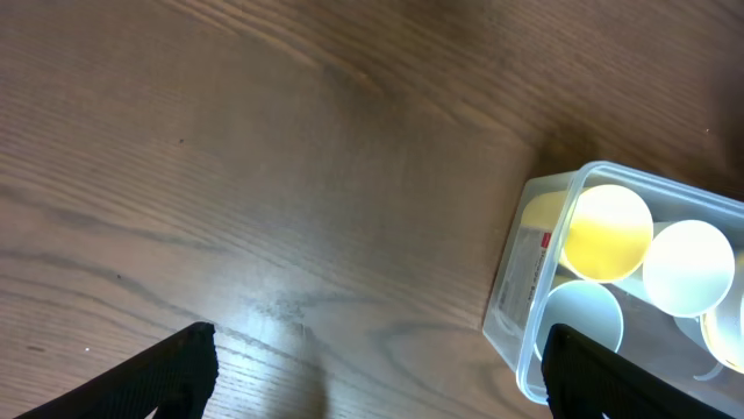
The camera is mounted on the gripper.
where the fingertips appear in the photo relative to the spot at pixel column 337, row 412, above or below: above
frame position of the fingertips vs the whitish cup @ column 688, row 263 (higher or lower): lower
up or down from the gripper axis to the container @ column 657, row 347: down
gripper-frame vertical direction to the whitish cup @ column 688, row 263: down
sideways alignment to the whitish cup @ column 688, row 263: right 250 millimeters
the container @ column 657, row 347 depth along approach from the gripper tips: 227 millimeters
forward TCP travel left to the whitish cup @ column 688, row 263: 178 millimeters
